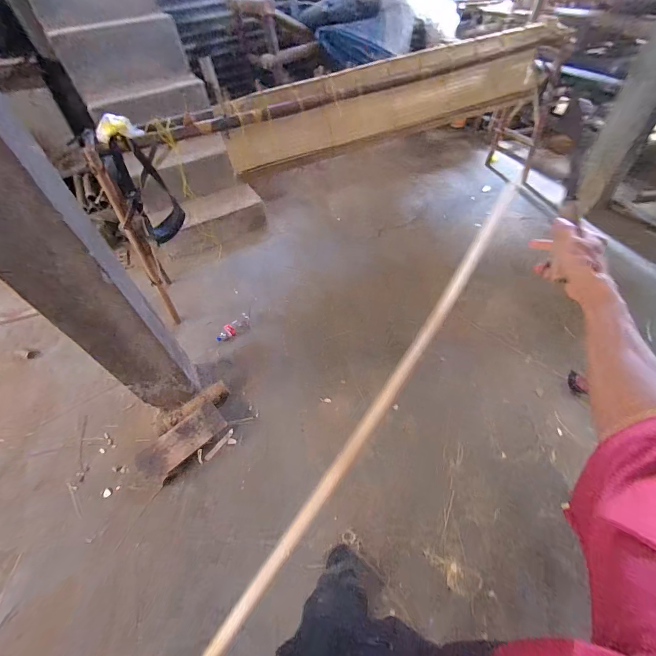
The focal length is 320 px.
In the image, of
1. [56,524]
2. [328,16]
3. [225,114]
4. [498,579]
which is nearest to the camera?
[498,579]

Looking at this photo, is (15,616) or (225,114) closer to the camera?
(15,616)

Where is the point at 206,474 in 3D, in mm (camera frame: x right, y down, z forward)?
(-487, 586, 1290)

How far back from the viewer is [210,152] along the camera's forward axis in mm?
2048

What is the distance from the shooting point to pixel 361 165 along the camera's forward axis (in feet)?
7.84

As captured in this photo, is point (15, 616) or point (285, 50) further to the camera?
point (285, 50)

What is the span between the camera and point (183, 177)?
148.6 centimetres

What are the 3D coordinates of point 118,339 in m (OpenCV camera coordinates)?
(-0.715, 0.038, 1.101)

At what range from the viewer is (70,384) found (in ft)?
5.04

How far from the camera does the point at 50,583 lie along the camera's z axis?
1074 millimetres

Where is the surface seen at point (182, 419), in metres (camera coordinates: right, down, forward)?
(-0.614, 0.384, 1.361)

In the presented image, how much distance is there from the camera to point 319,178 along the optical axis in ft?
8.02

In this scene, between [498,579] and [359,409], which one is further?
[359,409]

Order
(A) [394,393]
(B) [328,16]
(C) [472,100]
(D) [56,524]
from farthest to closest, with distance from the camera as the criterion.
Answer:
1. (B) [328,16]
2. (C) [472,100]
3. (D) [56,524]
4. (A) [394,393]

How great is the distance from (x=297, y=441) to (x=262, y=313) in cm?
71.6

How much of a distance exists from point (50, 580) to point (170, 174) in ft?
5.22

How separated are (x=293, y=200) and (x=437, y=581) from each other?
244.1 centimetres

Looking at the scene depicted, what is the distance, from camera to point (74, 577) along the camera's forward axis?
3.574 feet

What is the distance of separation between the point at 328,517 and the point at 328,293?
101.9 centimetres

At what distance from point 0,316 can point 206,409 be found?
157.0 centimetres

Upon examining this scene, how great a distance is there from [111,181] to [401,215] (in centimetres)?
170.5

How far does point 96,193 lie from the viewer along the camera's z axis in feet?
7.27

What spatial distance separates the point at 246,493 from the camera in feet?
4.14
